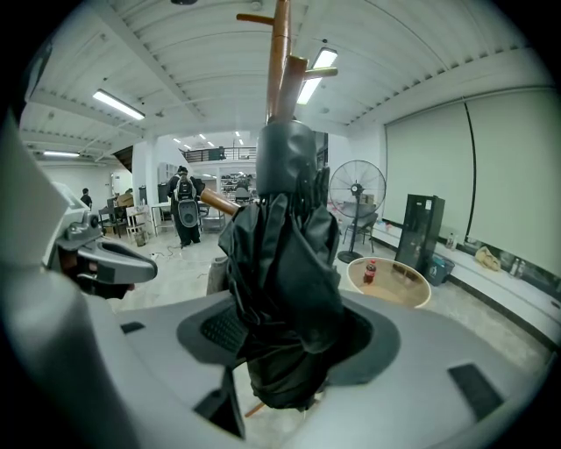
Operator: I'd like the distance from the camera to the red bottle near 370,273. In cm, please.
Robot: 69 cm
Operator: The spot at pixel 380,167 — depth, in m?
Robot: 2.40 m
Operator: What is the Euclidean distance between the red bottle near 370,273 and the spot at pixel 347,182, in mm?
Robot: 1426 mm
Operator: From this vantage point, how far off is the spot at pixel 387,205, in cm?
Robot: 252 cm
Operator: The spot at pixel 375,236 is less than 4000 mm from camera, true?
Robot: yep
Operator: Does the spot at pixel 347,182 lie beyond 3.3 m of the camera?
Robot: nope
